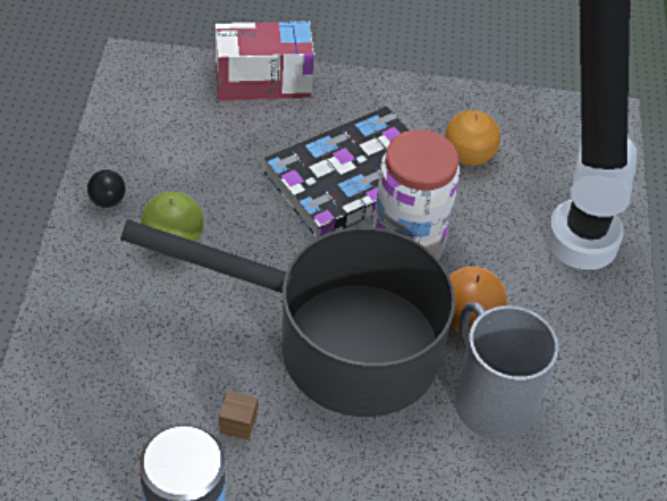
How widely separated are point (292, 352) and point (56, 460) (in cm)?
24.9

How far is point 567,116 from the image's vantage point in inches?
62.42

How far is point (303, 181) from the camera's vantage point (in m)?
1.457

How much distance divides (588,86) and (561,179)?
271mm

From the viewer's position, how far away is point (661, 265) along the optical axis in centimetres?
263.8

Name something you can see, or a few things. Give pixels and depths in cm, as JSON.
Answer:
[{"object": "pot", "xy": [346, 313], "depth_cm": 137.2}, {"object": "jar", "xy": [419, 187], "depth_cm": 131.0}, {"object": "ball", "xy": [106, 187], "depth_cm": 141.5}, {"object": "cube", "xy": [238, 414], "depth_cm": 125.5}]

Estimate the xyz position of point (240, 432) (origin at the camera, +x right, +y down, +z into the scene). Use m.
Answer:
(-0.091, 0.176, 1.265)

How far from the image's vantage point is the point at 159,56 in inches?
63.25

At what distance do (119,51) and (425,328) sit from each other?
54.9cm

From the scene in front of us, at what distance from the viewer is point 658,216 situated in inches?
107.14

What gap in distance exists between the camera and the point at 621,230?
1.430 m

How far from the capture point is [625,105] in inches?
50.27

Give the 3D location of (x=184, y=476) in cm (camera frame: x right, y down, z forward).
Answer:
(-12.8, 19.4, 112.1)

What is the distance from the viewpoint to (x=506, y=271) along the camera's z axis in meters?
1.426
